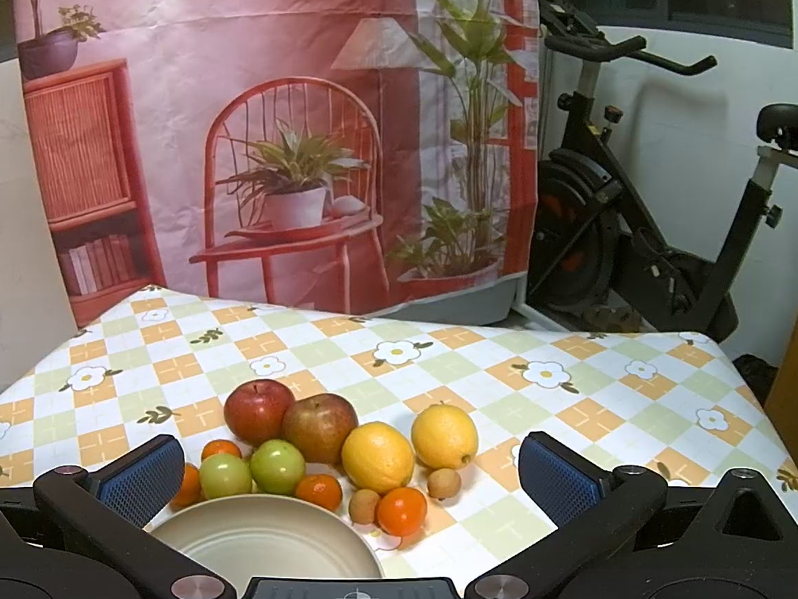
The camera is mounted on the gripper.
If only the right half of the picture were kept, would the part of the cream plate @ x=242, y=536 be cropped out?
(A) no
(B) yes
Answer:
B
Suppose a toss meant for the exercise bike @ x=599, y=243 hit the apple @ x=257, y=405 instead. Did it go wide to the left or right of the target, as seen by the camera?
(A) left
(B) right
Answer:
A
Were this image turned on its side counterclockwise, would the yellow-green fruit @ x=445, y=436 be shown above or below the exercise bike @ x=599, y=243?
(A) below
(B) above
Answer:
A
In the horizontal range covered by the apple @ x=257, y=405 and the yellow-green fruit @ x=445, y=436, is the yellow-green fruit @ x=445, y=436 at the left or right end?
(A) left
(B) right
Answer:
B
Is it true that the part of the cream plate @ x=242, y=536 is anywhere but the left half of the image?
(A) yes
(B) no
Answer:
B
